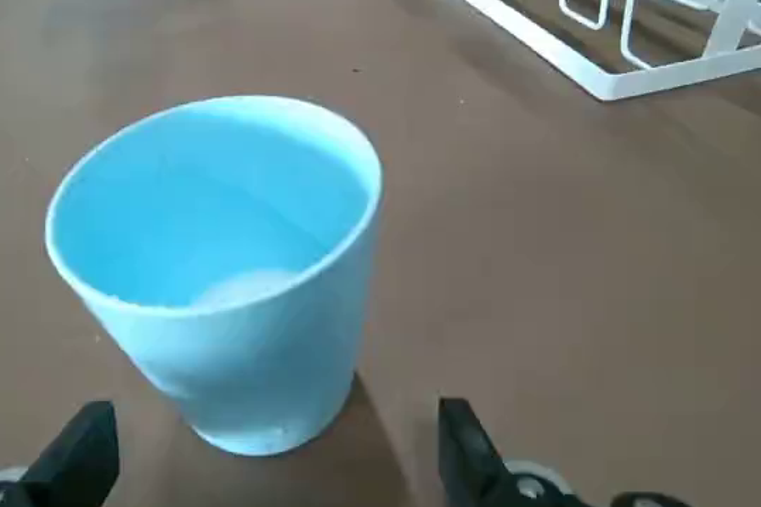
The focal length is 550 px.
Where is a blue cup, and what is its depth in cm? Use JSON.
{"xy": [268, 294], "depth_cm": 10.3}
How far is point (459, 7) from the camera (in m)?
0.393
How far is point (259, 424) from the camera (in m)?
0.144
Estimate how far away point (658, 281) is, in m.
0.197
